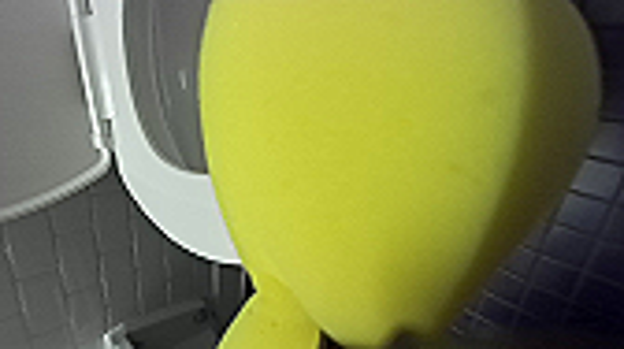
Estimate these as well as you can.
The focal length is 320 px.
Prompt: Between the surface at (83,272) and the surface at (570,295), how far is it?
Response: Around 38 inches.

Prompt: How far into the scene is the surface at (102,150), counting from the camera?
Response: Around 18 inches.

Prompt: The surface at (209,265) and the surface at (20,194): distance?
Response: Around 27 inches.

Prompt: Roughly how far is the surface at (562,243) from the surface at (98,198) in the actual scene?
Response: Around 35 inches.

Prompt: Depth of the surface at (209,265) from the viewer?
Response: Around 41 inches.

Prompt: The surface at (83,272): less than 50 inches from camera?
Response: Yes.

